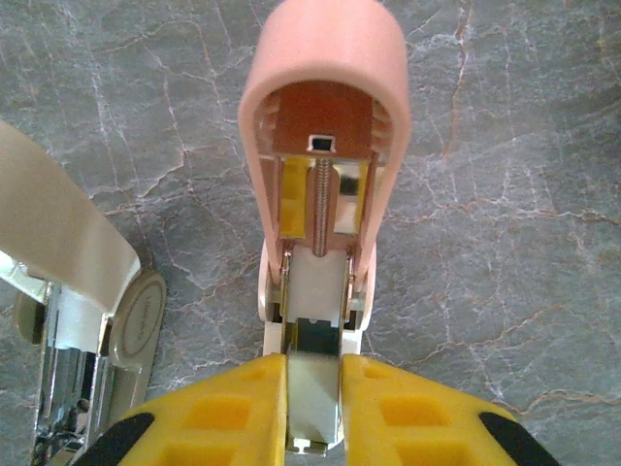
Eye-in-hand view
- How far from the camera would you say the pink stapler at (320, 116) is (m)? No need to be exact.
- Around 0.06 meters.
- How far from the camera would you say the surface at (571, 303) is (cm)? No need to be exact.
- 11 centimeters.
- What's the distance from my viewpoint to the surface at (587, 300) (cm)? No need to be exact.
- Somewhere near 11 centimeters.
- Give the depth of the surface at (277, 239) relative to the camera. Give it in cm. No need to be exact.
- The surface at (277, 239) sits about 8 centimeters away.
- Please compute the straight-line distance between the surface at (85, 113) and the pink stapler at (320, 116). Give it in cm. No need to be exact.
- Roughly 9 centimeters in a straight line.
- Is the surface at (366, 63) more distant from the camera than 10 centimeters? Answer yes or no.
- no
